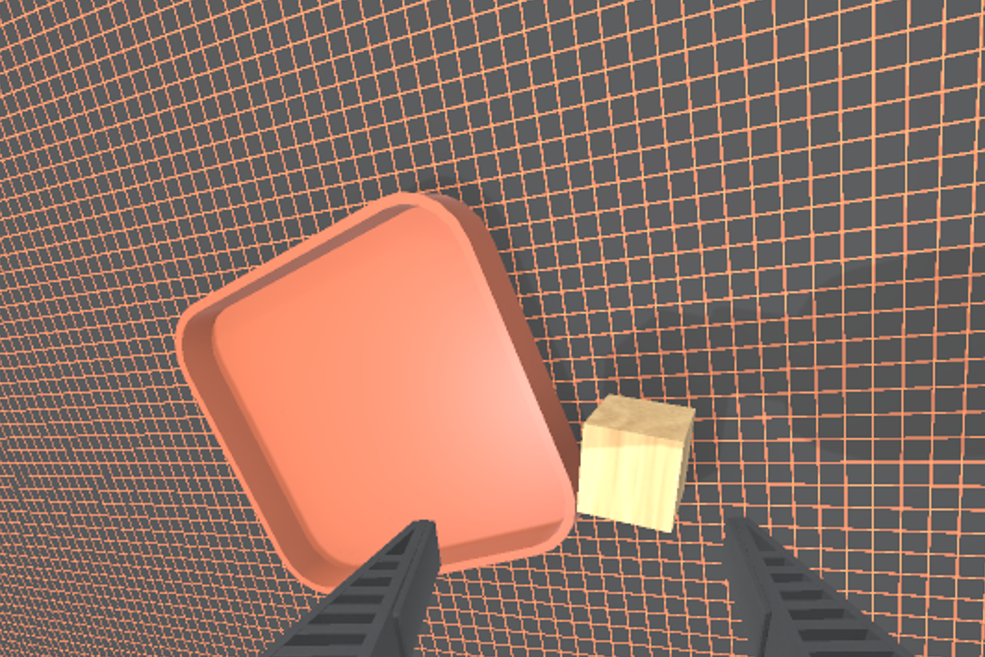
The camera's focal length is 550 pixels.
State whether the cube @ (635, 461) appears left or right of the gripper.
Relative to my fingers, the cube @ (635, 461) is on my right.
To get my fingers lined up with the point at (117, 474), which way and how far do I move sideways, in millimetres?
Taken left-right from the claw, the point at (117, 474) is located 251 millimetres to the left.
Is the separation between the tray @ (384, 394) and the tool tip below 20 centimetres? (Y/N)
Y
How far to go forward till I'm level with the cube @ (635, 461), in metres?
In the pointing direction, the distance still to close between the jaws and the cube @ (635, 461) is 0.034 metres.
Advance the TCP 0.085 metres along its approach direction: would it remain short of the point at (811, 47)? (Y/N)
N
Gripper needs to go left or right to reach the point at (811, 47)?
Relative to the end effector, the point at (811, 47) falls on the right.
